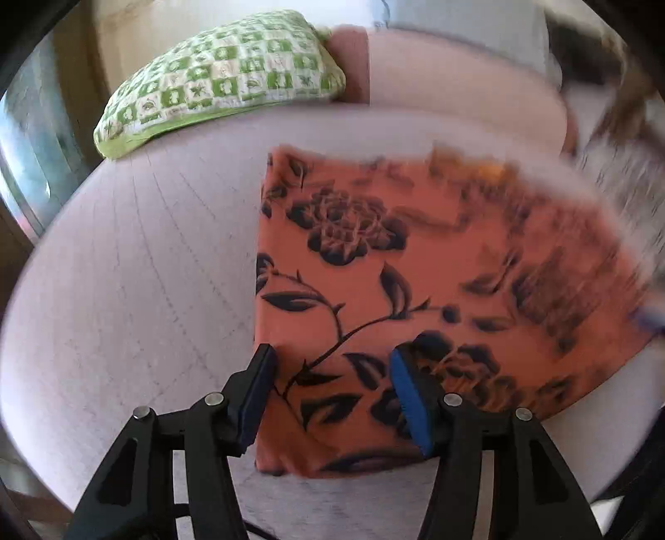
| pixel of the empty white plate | not in this picture |
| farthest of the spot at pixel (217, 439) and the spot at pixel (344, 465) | the spot at pixel (344, 465) |
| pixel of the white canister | white canister not found |
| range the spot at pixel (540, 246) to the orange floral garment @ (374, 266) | 17.0 centimeters |
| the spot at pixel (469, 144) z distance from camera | 36.3 centimeters |
